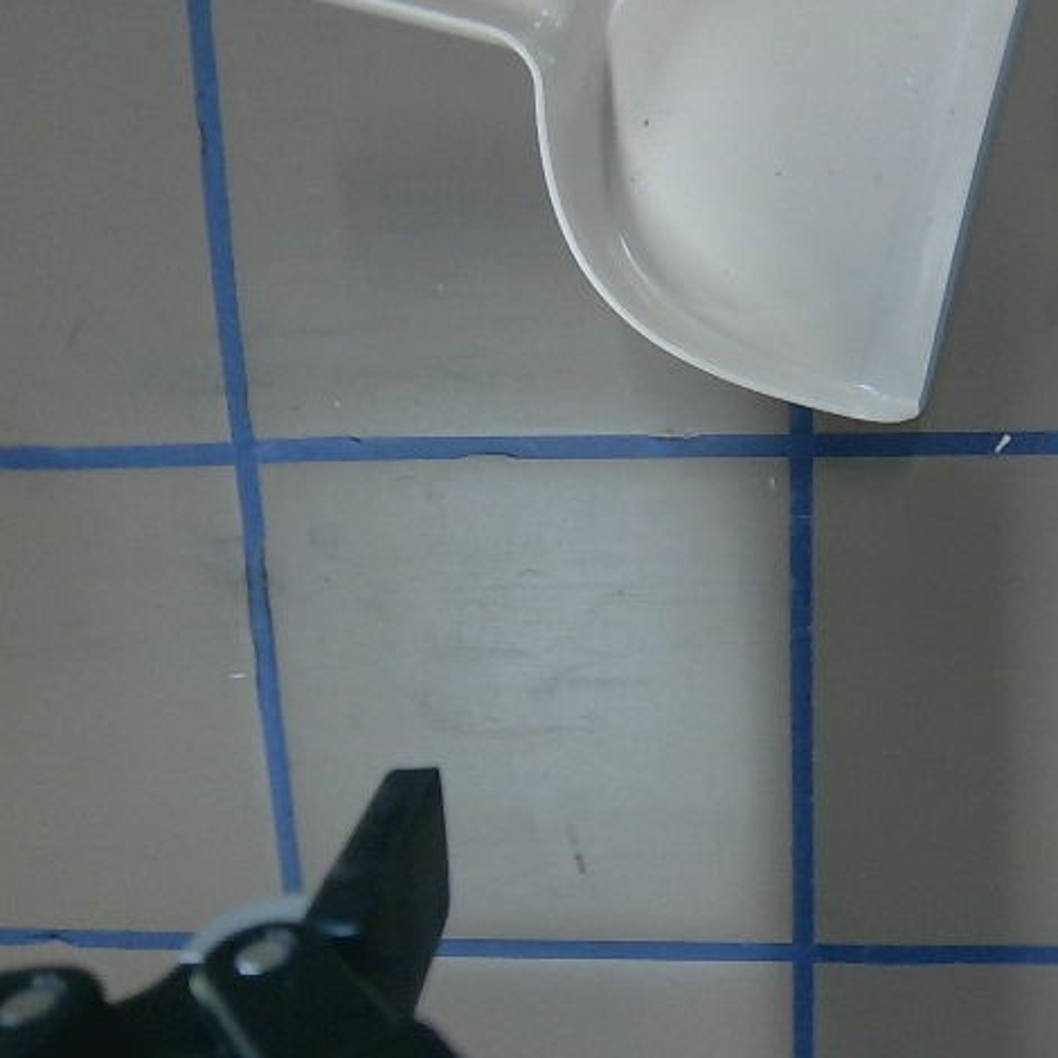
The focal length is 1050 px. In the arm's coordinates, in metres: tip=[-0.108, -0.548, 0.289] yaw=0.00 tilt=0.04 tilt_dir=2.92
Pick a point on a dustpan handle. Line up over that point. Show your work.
Dustpan handle: at (518, 12)
Where the gripper would land: (756, 473)
Offset right in the image ≈ -0.085 m
Offset up in the image ≈ 0.174 m
Image right, in the arm's axes = (cos(yaw), sin(yaw)) = (cos(0.00), sin(0.00)) = (1.000, 0.000)
Image up, in the arm's axes = (-sin(yaw), cos(yaw)) = (0.000, 1.000)
Move = offset right · image right + offset up · image up = -0.085 · (1.000, 0.000) + 0.174 · (0.000, 1.000) = (-0.085, 0.174) m
Target = tip + move = (-0.108, -0.548) + (-0.085, 0.174) = (-0.193, -0.374) m
Length of the move = √((-0.085)² + 0.174²) = 0.194 m
Already lined up (within 0.02 m)? 0.194 ≥ 0.02, so no
